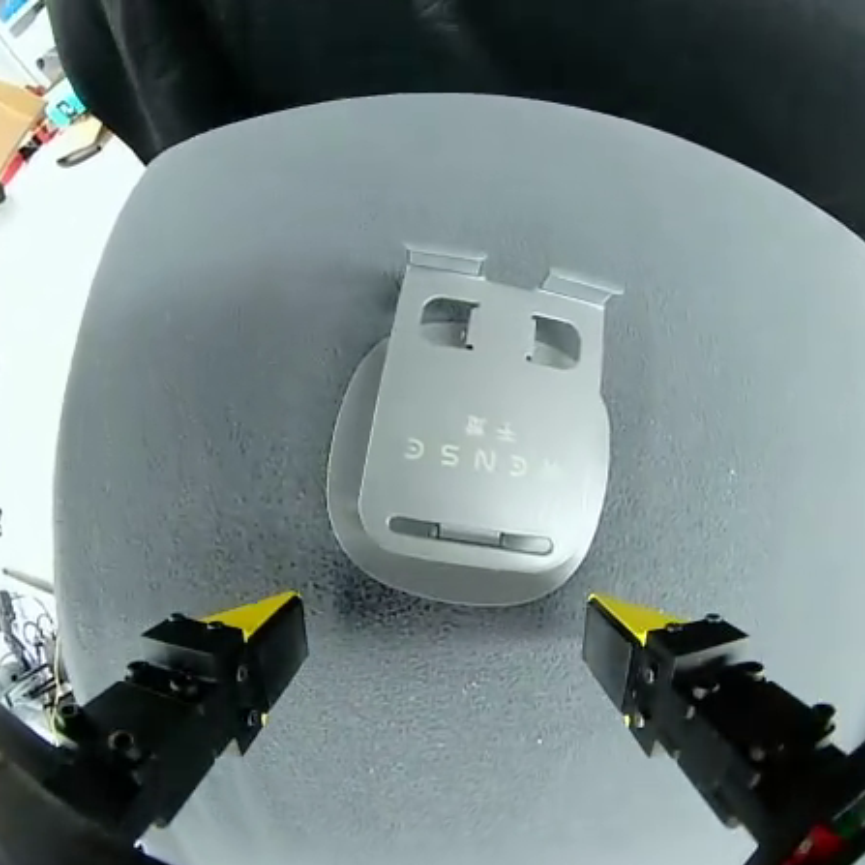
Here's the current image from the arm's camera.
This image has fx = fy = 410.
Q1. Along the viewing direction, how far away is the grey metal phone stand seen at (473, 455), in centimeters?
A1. The camera is 10.2 centimeters from the grey metal phone stand seen at (473, 455).

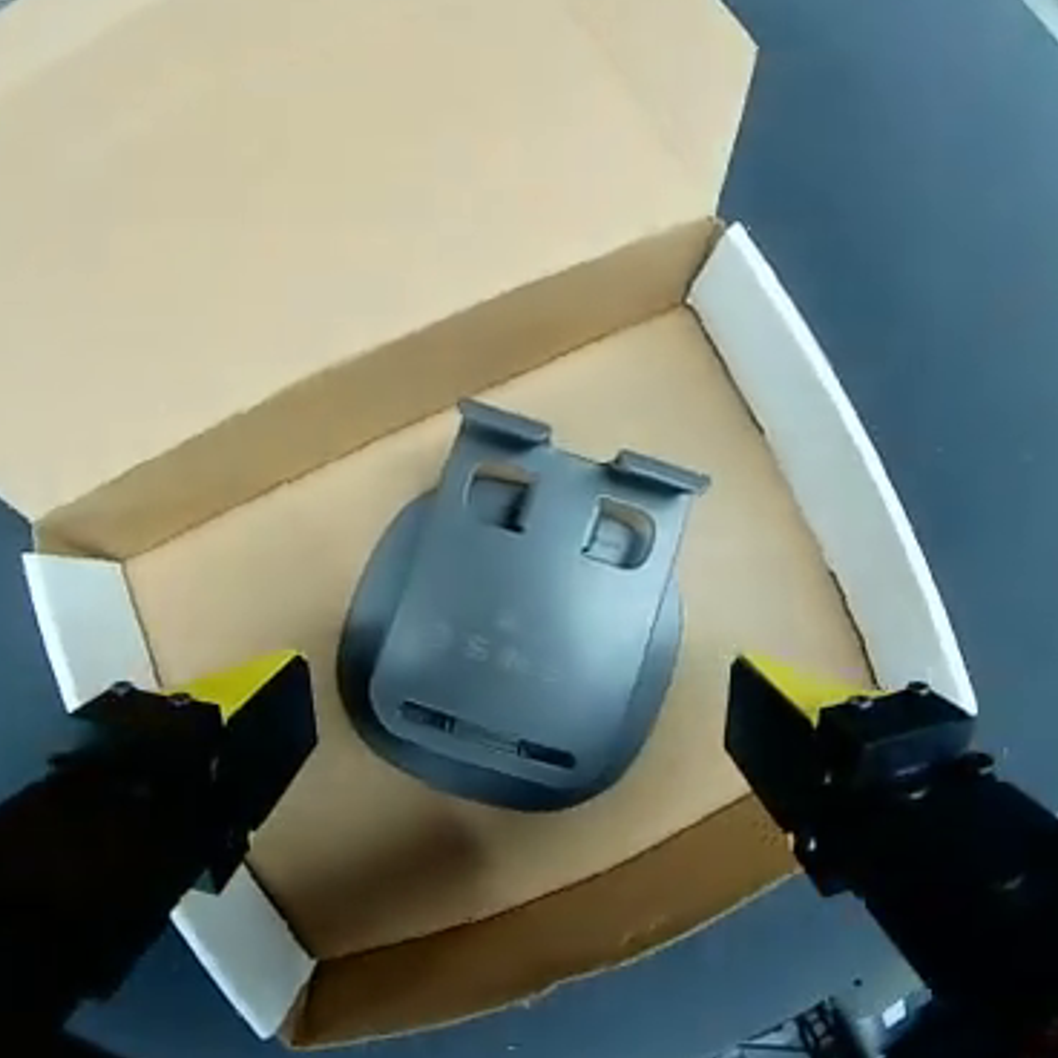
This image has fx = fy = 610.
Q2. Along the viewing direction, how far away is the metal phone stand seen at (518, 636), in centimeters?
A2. The camera is 12.8 centimeters from the metal phone stand seen at (518, 636).

